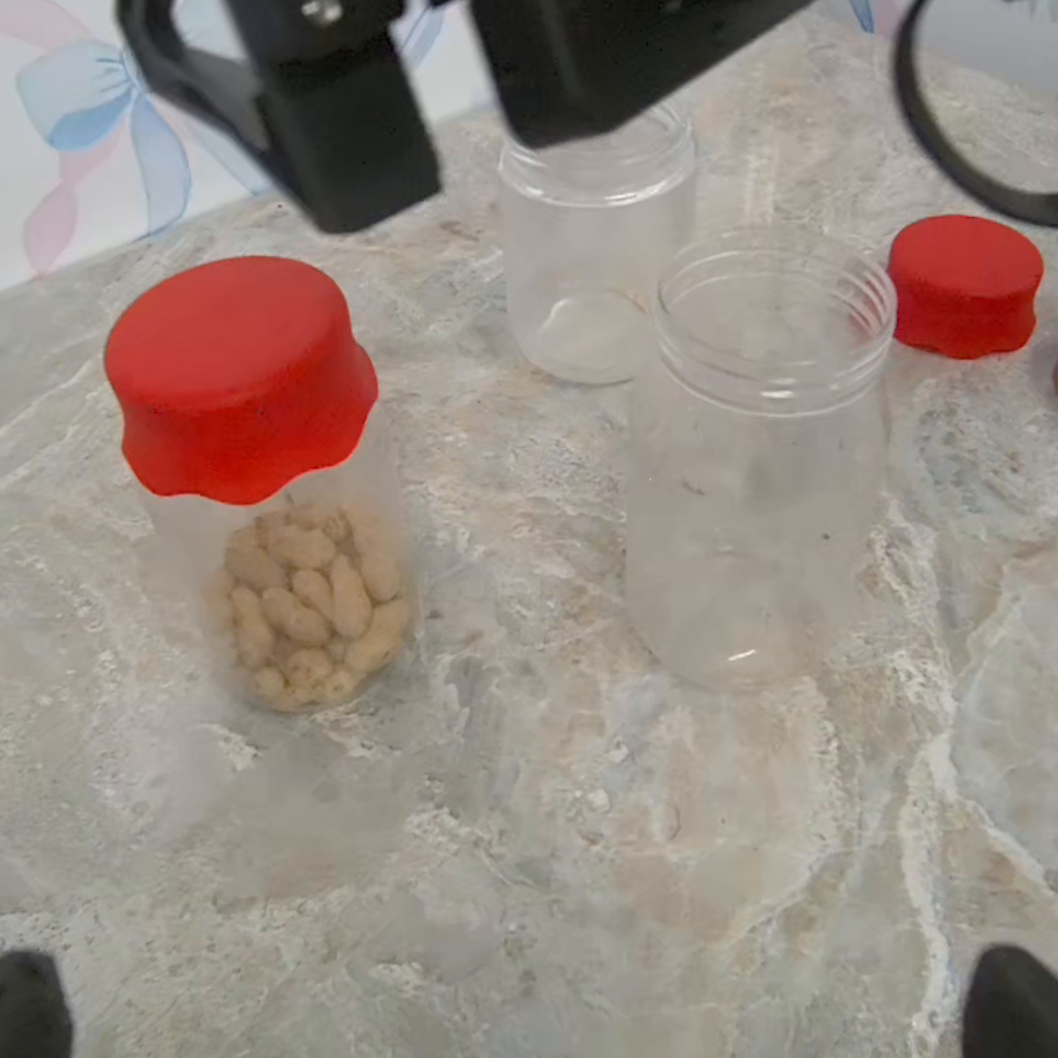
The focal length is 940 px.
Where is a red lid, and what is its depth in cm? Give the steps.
Position in the image: (242, 375)
Endpoints: (123, 428), (351, 331)
Size in pixels = √((351 − 123)² + (428 − 331)²) = 248 px
Physical size ≈ 6.2 cm
Depth = focal length × physical size ÷ size in pixels = 940 × 6.2 ÷ 248 = 23.5 cm
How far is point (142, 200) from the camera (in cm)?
56.7
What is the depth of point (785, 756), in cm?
29.4
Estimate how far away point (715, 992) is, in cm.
25.0
